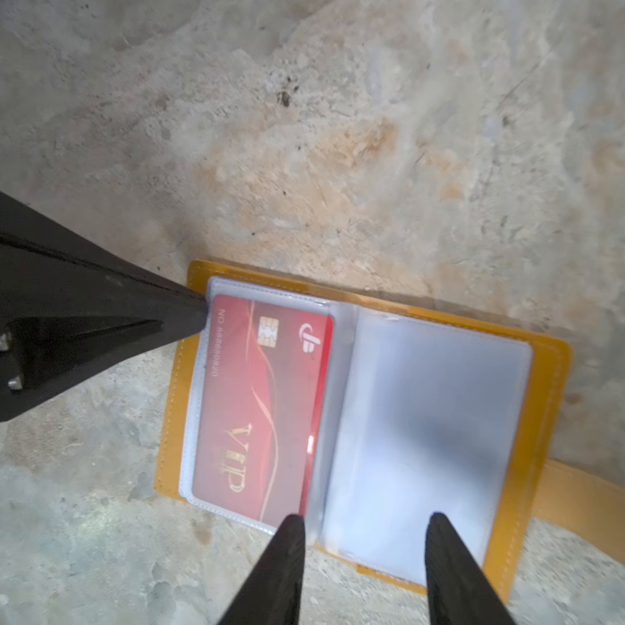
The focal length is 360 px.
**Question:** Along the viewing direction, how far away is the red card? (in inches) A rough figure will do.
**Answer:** About 6 in from the camera.

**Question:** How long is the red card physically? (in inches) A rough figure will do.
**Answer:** It's about 3 in long.

